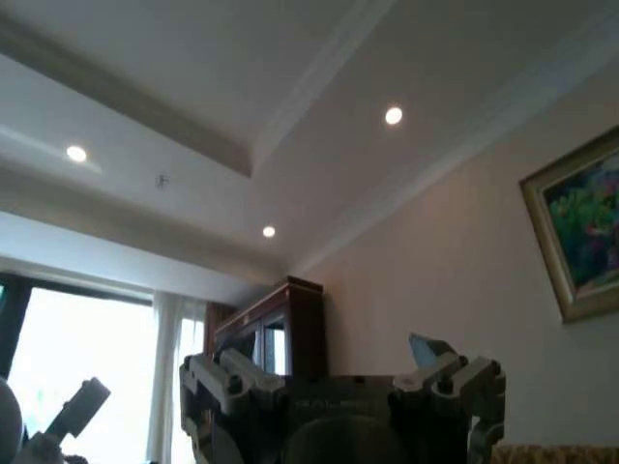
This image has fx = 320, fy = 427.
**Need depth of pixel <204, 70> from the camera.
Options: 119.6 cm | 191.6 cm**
191.6 cm

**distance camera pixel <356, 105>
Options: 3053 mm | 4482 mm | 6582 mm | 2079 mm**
2079 mm

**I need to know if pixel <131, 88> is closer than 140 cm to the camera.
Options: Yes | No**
No

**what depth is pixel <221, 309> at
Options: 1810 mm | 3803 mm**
3803 mm

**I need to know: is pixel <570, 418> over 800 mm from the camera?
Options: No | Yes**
Yes

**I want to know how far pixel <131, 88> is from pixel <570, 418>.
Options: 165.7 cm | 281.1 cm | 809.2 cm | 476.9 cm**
281.1 cm

